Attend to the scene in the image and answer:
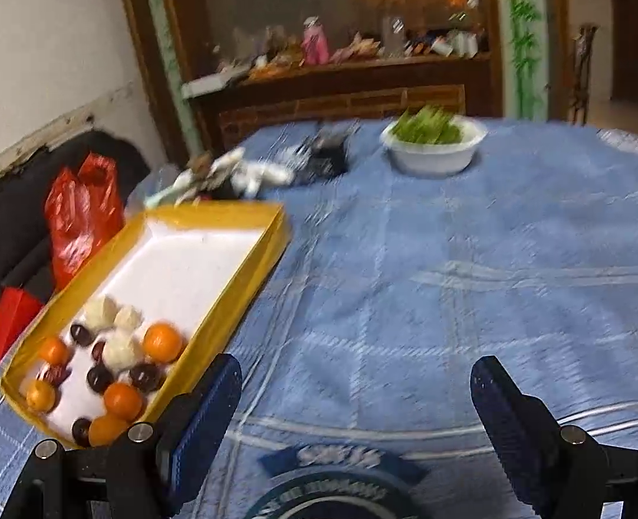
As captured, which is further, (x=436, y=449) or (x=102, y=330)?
(x=102, y=330)

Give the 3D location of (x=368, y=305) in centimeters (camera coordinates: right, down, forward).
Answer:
(4.1, 3.9, 30.3)

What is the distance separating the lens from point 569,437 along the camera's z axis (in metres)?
0.061

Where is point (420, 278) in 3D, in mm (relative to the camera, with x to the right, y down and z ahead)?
(90, 17, 316)

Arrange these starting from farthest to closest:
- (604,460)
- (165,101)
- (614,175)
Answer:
1. (165,101)
2. (614,175)
3. (604,460)

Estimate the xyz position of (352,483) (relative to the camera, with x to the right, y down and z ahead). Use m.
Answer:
(0.017, 0.132, 0.184)

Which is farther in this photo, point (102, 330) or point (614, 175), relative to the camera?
point (614, 175)

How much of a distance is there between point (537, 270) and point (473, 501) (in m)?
0.221

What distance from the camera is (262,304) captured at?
0.332 metres

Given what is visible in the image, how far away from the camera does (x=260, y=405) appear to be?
0.240 m

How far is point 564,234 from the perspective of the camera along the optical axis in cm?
31.2

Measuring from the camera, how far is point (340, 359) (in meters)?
0.264

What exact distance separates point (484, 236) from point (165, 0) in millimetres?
1581

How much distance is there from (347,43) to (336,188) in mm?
1053

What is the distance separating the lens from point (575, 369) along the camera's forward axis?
20.1 cm

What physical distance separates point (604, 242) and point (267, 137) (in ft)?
2.212

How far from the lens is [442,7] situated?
1024 millimetres

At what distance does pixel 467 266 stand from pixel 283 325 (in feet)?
0.570

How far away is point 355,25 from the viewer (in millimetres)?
1175

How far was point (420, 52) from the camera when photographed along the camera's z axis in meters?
1.085

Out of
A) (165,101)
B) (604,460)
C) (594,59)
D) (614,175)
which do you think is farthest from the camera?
(594,59)

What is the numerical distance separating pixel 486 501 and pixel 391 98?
122.1 centimetres
